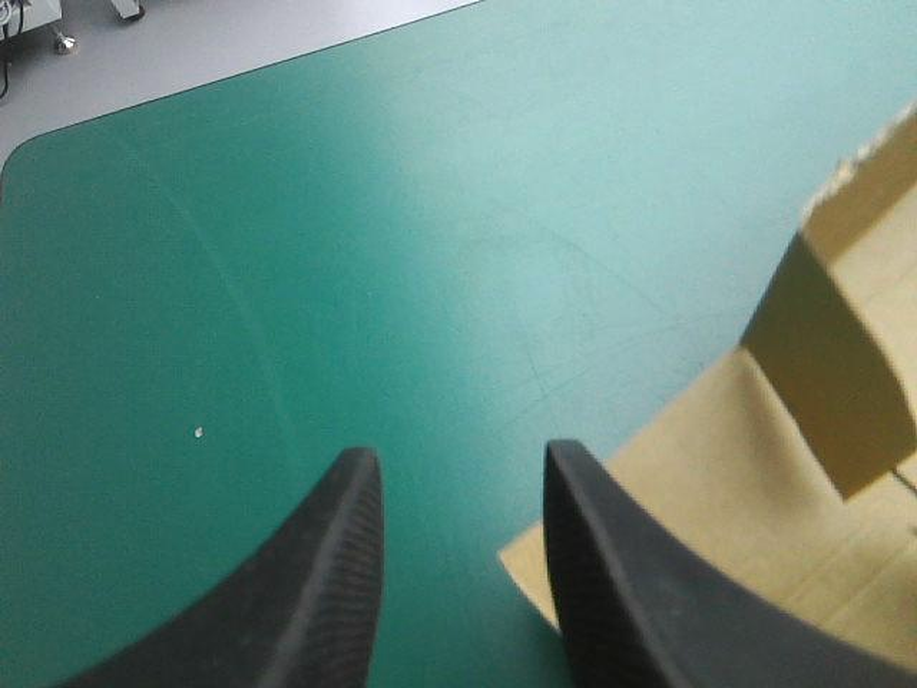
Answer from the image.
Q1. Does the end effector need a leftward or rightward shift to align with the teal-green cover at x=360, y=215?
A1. left

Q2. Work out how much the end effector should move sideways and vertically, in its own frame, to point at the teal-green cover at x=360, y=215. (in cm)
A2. 6.3 cm to the left; 4.4 cm down

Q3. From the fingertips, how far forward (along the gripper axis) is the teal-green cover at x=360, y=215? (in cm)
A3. 39.0 cm

